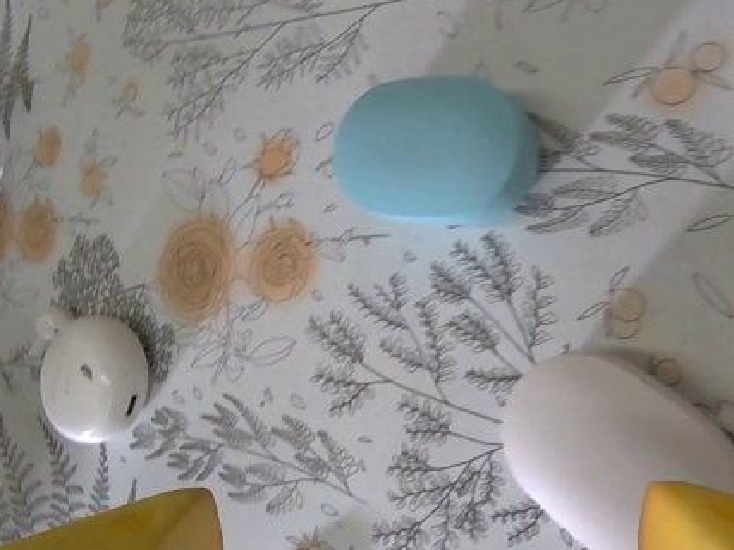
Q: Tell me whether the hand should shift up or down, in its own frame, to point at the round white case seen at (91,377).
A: Down.
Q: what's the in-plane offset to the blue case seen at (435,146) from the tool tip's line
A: Right 0.3 cm / up 2.3 cm.
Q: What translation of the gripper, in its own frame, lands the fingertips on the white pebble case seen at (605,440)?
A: Right 4.1 cm / down 2.9 cm / forward 5.1 cm.
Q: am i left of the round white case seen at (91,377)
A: No.
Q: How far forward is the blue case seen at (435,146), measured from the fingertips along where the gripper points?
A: 10.9 cm.
